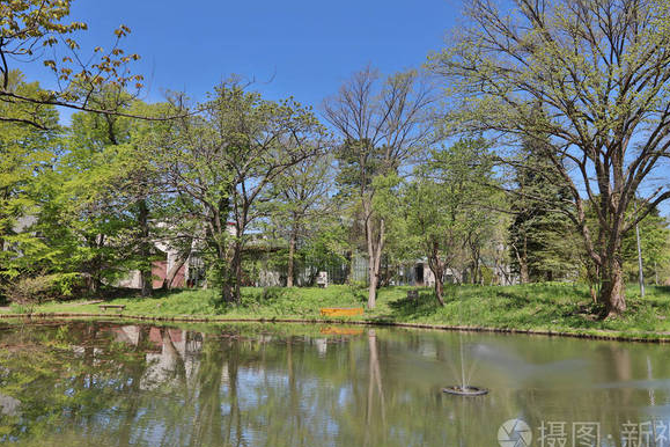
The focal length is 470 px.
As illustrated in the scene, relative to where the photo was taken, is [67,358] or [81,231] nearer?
[67,358]

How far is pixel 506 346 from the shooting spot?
526 inches

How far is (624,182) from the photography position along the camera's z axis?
51.9 ft

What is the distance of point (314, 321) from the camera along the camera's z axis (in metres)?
21.8

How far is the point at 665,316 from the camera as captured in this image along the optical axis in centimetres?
1575

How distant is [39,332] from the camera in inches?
647

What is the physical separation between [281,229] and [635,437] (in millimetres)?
22000

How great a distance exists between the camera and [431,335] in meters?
16.6

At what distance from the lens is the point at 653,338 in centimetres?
1383

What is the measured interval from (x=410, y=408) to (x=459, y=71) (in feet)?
44.8

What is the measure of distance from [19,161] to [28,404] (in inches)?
966

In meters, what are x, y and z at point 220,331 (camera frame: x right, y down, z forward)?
(-4.23, 4.00, 17.62)

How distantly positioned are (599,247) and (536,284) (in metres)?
5.35

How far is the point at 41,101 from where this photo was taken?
233 inches

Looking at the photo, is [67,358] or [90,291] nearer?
[67,358]

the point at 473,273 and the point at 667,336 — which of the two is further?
the point at 473,273

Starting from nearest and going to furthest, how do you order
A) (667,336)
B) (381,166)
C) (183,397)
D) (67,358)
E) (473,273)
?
(183,397), (67,358), (667,336), (381,166), (473,273)

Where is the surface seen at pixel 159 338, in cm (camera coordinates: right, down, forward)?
(-572, 374, 1557)

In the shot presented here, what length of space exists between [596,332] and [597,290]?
156 inches

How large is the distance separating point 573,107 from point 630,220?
679 cm

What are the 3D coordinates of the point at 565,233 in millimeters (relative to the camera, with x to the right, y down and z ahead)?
(12620, 532, 25415)

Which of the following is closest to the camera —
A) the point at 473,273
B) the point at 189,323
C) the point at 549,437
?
the point at 549,437

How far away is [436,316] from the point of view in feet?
66.0
